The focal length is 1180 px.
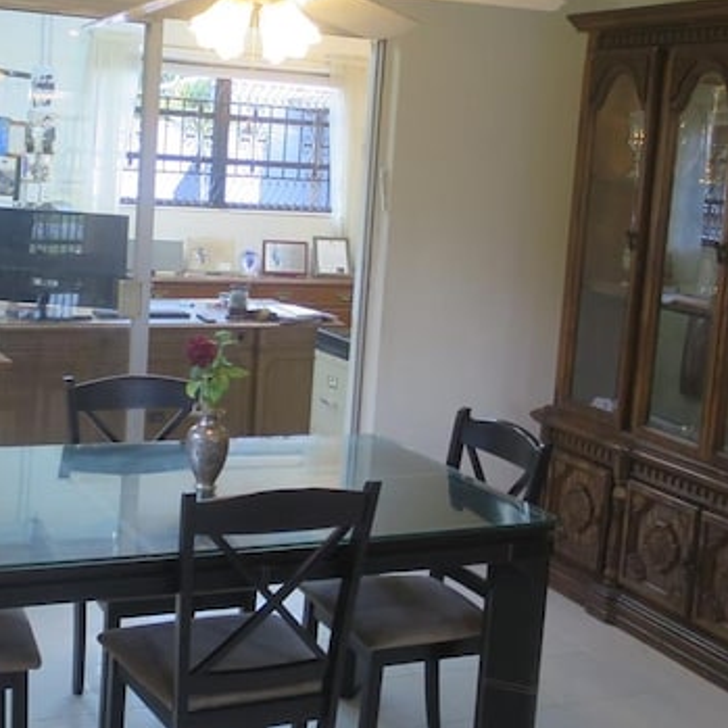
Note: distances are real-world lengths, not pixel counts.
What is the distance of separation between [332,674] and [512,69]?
2.92 metres

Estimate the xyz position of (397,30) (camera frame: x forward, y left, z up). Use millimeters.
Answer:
(2870, -82, 820)

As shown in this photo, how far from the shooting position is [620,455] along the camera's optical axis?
4.23m

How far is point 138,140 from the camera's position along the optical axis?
433 cm

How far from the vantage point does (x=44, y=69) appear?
13.6 ft

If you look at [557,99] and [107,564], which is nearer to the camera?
[107,564]

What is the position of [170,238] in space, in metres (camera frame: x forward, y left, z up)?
(8.43, 1.39, 0.90)

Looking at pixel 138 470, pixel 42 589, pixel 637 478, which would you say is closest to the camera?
pixel 42 589

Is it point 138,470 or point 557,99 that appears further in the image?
point 557,99

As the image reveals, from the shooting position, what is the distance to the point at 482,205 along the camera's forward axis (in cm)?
484

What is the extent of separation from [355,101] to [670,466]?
5461 mm

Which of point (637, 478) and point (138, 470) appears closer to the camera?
point (138, 470)

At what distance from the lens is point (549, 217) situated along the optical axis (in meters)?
4.98

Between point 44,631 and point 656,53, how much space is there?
285 centimetres

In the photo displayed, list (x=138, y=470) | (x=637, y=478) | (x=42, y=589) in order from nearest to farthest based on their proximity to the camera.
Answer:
(x=42, y=589) < (x=138, y=470) < (x=637, y=478)

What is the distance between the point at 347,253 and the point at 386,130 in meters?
4.29

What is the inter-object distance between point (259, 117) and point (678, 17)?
516cm

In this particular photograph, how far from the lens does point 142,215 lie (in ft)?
14.3

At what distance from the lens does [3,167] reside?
4.18 metres

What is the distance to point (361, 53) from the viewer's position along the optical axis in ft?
28.5

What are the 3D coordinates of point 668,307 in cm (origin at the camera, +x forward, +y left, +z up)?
(415, -106, 20)

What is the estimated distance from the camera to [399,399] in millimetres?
4843

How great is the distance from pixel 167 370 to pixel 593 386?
2.50m
